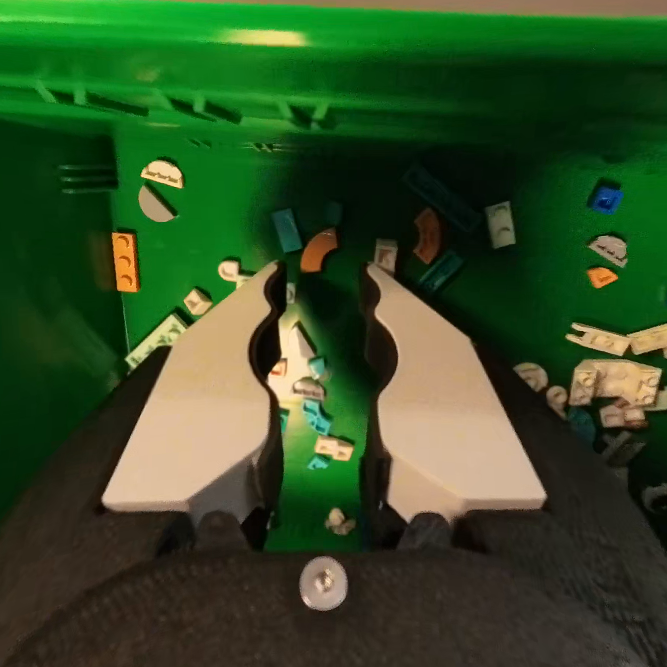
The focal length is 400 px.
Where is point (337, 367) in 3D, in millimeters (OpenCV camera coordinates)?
(1, 14, 178)

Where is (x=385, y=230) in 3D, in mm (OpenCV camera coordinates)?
(20, -40, 153)

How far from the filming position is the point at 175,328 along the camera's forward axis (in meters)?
0.171

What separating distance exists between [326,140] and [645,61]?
86 millimetres

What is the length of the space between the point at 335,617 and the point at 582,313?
0.508 feet

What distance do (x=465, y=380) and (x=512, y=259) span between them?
8.8 centimetres

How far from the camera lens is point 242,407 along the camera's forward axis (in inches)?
3.15

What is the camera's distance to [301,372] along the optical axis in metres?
0.180

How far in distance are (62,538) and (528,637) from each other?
62 millimetres

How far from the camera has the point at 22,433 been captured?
5.16 inches

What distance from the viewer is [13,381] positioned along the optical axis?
0.125 m

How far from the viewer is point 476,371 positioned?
89mm

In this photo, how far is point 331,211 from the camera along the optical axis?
14.8cm

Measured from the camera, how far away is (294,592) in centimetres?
5.1

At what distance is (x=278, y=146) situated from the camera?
13.8cm

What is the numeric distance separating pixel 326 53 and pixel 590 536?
7.7 centimetres

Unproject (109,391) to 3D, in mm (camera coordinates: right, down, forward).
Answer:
(-95, 24, 171)
